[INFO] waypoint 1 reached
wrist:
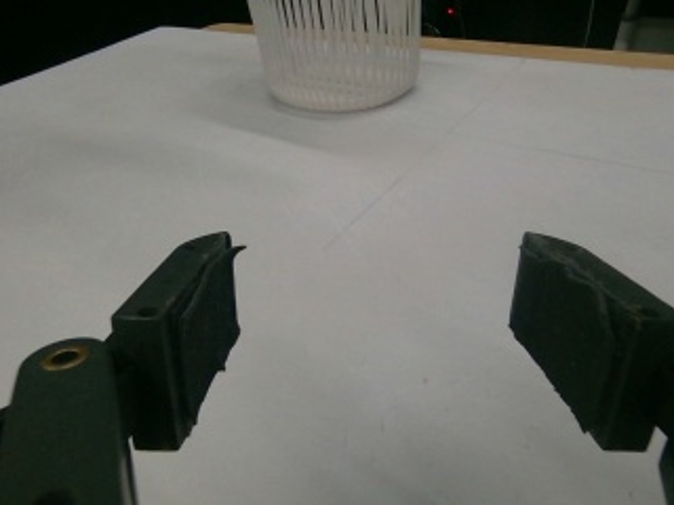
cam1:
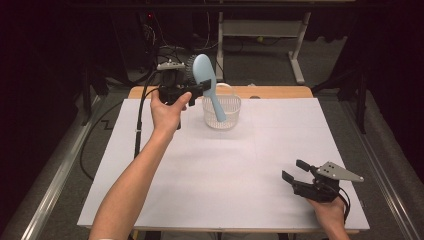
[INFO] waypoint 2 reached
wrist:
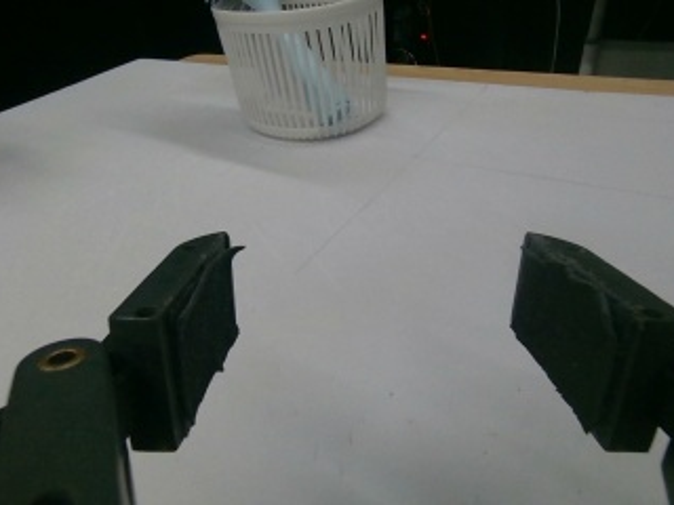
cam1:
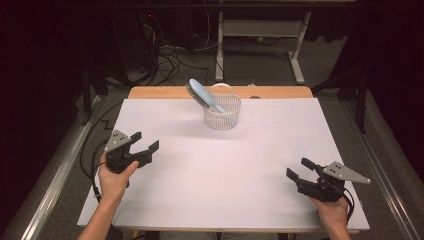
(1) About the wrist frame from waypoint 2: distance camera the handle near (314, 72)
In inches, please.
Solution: 12.3 inches
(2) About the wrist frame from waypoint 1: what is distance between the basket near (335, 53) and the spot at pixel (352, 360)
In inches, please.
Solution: 8.6 inches
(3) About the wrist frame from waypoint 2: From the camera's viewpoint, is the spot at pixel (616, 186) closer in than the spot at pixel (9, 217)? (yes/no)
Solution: Yes
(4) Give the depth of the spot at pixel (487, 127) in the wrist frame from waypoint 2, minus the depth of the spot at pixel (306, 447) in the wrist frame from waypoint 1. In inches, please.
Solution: 7.3 inches
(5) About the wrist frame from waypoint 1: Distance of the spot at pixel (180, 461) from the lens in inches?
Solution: 5.9 inches
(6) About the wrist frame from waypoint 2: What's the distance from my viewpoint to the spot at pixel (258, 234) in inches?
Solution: 10.2 inches
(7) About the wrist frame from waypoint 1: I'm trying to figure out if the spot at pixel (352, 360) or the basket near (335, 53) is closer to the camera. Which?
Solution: The spot at pixel (352, 360)
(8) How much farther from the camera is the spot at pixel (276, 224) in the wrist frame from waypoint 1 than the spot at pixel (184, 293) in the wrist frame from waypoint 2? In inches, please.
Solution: 6.5 inches
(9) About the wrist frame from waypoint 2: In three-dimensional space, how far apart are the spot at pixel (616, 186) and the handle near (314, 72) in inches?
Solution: 7.8 inches
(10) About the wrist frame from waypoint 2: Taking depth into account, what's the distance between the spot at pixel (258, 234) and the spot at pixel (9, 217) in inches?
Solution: 7.5 inches
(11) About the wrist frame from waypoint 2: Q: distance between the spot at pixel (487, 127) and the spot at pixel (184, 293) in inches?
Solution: 12.0 inches
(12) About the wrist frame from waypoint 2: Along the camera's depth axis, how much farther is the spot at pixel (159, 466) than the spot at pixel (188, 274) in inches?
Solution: 3.0 inches
